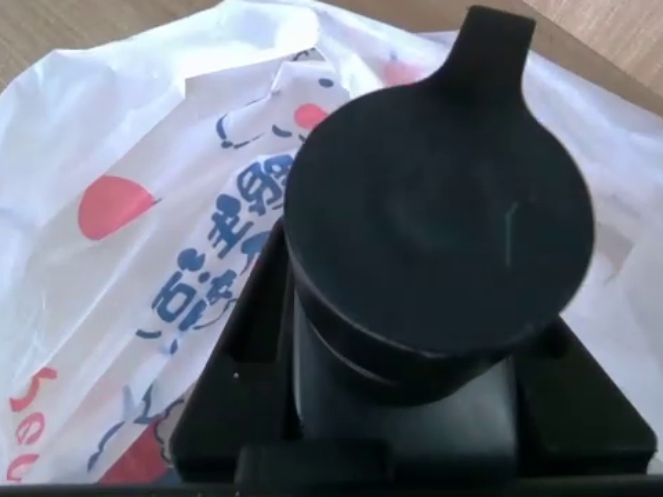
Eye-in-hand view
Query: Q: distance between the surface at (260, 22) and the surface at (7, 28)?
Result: ~228 mm
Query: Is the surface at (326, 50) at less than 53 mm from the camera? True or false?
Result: False
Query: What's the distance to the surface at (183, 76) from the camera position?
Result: ~132 mm
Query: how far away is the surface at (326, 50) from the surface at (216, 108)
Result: ~37 mm
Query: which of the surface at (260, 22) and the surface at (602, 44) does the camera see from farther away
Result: The surface at (602, 44)
